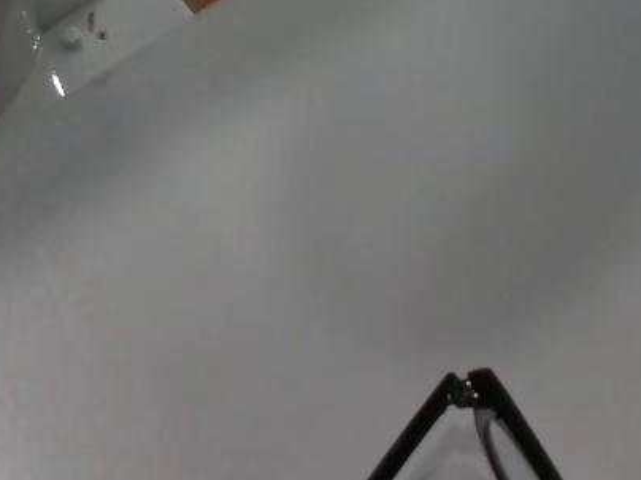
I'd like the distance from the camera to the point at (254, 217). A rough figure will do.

211 millimeters

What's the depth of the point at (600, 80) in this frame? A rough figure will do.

229 millimeters

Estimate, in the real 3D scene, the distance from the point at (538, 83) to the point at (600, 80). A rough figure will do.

16 millimeters

